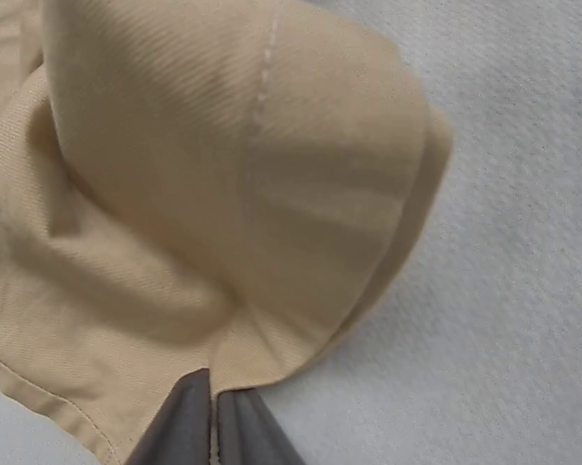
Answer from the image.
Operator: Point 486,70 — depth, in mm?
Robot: 70
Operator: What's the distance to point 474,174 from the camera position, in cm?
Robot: 7
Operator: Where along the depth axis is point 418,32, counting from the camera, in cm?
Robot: 8
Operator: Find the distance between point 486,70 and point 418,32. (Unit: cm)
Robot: 2
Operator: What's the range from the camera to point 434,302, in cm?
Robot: 7
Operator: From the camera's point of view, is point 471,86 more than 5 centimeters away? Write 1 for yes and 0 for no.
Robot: 1
